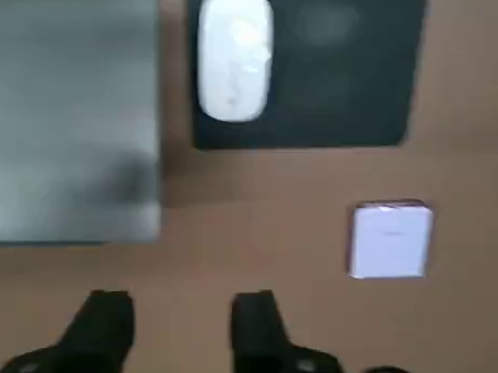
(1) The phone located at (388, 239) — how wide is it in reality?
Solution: Roughly 82 millimeters
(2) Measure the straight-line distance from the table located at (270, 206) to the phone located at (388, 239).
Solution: Roughly 126 millimeters
